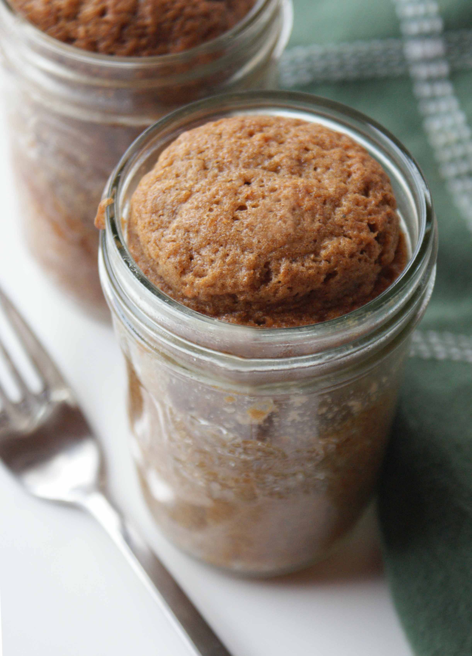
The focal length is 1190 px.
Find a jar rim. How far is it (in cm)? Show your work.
Location: (292, 332)
Opposite edges: (121, 162), (423, 272)
Size in the image = √((423 − 121)² + (272 − 162)²) = 321 px
Actual size ≈ 6.8 cm
Depth = focal length × actual size ÷ size in the image = 1190 × 6.8 ÷ 321 = 25.2 cm
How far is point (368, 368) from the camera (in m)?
0.26
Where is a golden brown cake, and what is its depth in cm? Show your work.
Location: (268, 222)
Opposite edges: (132, 210), (402, 235)
Size in the image = √((402 − 132)² + (235 − 210)²) = 271 px
Actual size ≈ 5.7 cm
Depth = focal length × actual size ÷ size in the image = 1190 × 5.7 ÷ 271 = 25.0 cm
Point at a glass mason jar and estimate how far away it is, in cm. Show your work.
Location: (263, 390)
Opposite edges: (247, 570), (286, 95)
Size in the image = √((286 − 247)² + (570 − 95)²) = 477 px
Actual size ≈ 10.8 cm
Depth = focal length × actual size ÷ size in the image = 1190 × 10.8 ÷ 477 = 26.9 cm
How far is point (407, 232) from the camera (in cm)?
27.2
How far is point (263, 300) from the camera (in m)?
0.25
